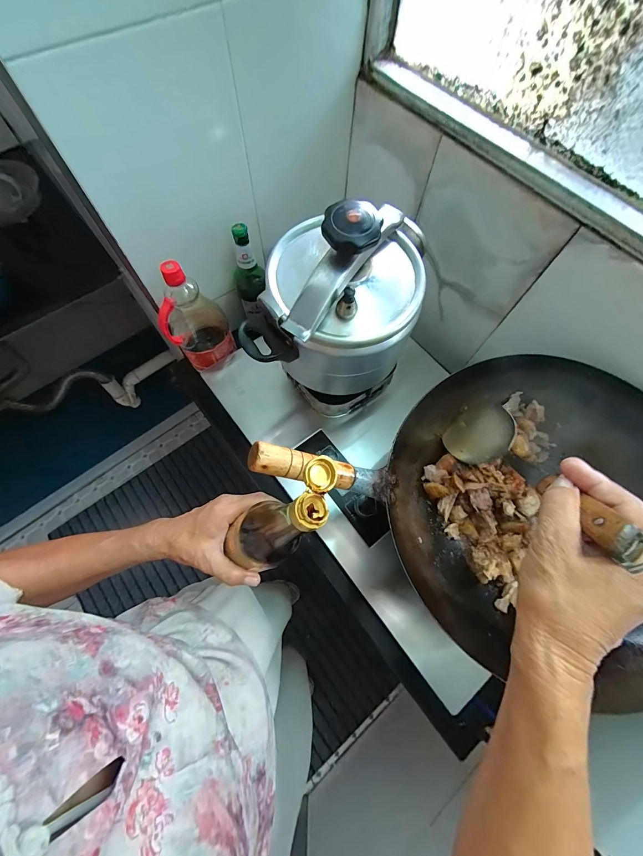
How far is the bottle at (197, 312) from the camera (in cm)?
62.9
